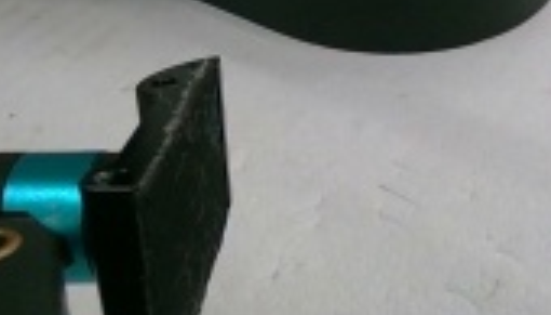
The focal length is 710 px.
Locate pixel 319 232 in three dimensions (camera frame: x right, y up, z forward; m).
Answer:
(0.013, -0.021, 0.196)

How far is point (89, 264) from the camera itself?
0.084m

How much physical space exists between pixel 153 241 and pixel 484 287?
0.119 m

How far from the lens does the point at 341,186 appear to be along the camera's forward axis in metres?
0.207

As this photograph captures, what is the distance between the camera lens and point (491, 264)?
183mm

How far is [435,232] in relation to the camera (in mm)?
192

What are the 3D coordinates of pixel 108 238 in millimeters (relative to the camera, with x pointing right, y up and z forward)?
(-18, -9, 81)

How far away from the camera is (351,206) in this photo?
201mm

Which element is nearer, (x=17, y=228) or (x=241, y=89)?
(x=17, y=228)

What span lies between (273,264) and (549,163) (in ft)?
0.294

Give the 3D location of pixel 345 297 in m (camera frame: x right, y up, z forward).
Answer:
(0.018, -0.036, 0.180)

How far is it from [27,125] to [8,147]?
0.011 meters

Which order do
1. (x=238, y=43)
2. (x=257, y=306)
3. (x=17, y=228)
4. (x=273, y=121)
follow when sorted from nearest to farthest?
(x=17, y=228) → (x=257, y=306) → (x=273, y=121) → (x=238, y=43)

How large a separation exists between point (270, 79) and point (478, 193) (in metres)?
0.084

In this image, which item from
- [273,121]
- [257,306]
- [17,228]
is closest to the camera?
[17,228]

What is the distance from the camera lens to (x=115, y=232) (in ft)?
0.263

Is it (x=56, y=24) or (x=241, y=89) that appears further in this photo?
(x=56, y=24)

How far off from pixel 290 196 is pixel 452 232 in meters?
0.048

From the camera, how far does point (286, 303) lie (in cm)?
18.0

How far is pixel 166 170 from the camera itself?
8.8cm

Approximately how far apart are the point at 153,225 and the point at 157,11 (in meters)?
0.211

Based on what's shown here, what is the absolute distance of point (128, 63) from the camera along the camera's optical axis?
0.846ft
